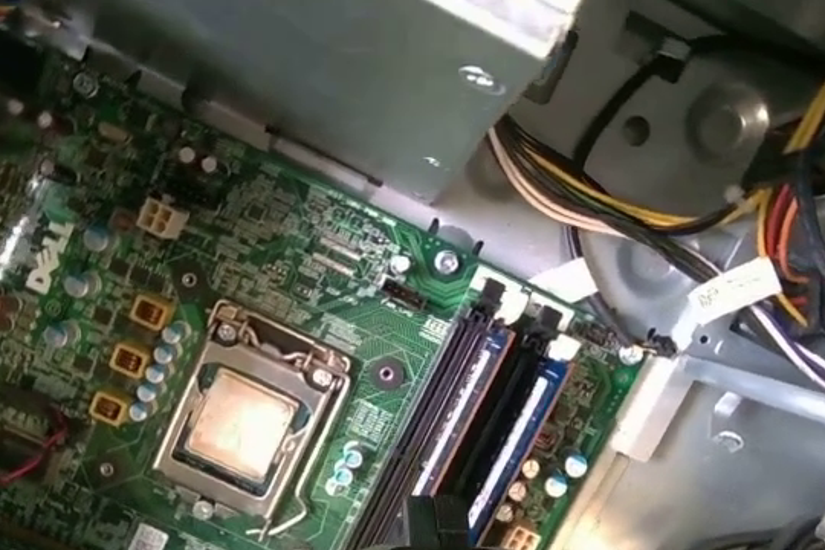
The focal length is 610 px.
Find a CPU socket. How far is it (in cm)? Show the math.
Position in the image: (245, 427)
Endpoints: (214, 499), (291, 329)
Size in the image = √((291 - 214)² + (499 - 329)²) = 187 px
Real size ≈ 6.6 cm
Depth = focal length · real size / size in the image = 610 · 6.6 / 187 = 21.5 cm
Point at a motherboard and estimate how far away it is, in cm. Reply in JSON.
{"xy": [78, 289], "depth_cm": 19.7}
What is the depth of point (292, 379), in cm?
20.7
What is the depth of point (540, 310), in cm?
19.2
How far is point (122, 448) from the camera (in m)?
0.21
